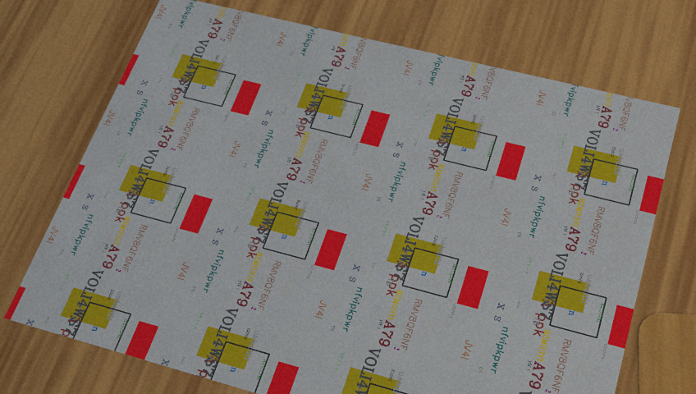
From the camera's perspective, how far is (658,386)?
0.532 metres

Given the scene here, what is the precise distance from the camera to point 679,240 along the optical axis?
1.859 ft

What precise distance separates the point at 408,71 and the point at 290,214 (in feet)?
0.348

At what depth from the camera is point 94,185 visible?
608 millimetres

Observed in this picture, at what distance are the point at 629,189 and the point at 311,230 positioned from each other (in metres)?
0.163

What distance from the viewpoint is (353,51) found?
0.635m

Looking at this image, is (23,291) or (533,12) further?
(533,12)

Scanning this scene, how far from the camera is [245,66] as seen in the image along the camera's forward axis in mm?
636

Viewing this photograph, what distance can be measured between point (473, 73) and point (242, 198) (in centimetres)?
14.2

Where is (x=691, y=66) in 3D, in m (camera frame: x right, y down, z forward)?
(0.183, -0.069, 0.613)

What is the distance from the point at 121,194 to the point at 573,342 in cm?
24.4

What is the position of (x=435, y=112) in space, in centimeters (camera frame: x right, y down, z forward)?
(4.7, -4.5, 61.2)

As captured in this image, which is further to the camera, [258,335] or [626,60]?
[626,60]

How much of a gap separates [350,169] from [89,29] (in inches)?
7.07

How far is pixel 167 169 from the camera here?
0.609 metres

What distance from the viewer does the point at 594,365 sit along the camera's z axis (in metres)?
0.540

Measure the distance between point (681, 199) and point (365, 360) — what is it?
17.9 cm

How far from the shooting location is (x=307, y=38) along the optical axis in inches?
25.26

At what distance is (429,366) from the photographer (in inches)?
21.50

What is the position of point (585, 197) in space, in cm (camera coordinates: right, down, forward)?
(12.0, 0.0, 58.2)

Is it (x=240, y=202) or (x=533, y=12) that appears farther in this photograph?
(x=533, y=12)
